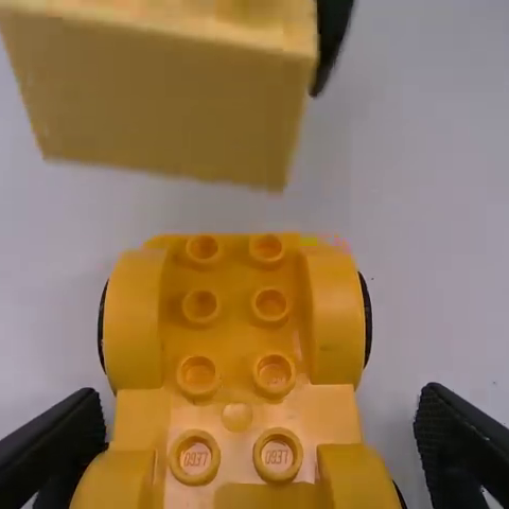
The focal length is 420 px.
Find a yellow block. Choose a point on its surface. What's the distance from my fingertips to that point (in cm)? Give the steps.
Where the fingertips would meet: at (260, 408), depth: about 9.5 cm
Yellow block: at (183, 87), depth: about 4.1 cm
Forward = object depth - fingertip depth = 4.1 - 9.5 = -5.4 cm
Right of the fingertips: about -0.8 cm
Down from the fingertips: about -5.2 cm
Distance = sqrt(forward^2 + right^2 + down^2) = sqrt((-5.4)^2 + (-0.8)^2 + (-5.2)^2) = 7.5 cm
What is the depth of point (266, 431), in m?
0.08
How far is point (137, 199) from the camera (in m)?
0.14
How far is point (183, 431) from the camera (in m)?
0.08
